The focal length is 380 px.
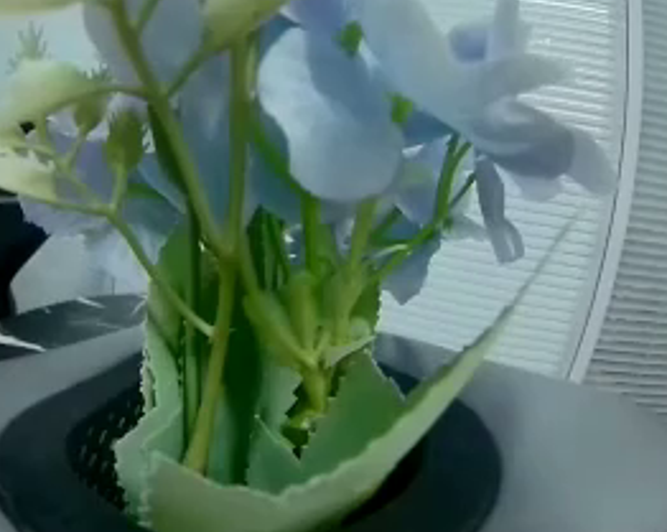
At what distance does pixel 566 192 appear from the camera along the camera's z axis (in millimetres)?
690

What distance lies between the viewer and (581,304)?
2.429 ft

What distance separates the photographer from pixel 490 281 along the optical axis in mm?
765

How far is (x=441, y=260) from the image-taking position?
0.771 metres

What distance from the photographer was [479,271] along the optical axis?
76.2 cm

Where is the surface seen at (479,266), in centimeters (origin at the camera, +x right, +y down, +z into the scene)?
(27.8, 0.9, 76.0)

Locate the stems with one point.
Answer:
[220,342]

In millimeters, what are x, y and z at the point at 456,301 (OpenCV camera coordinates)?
(238, 75, 788)

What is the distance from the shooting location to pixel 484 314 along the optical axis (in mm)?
784

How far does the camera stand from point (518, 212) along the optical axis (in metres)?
0.720

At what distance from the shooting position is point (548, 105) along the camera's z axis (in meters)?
0.654
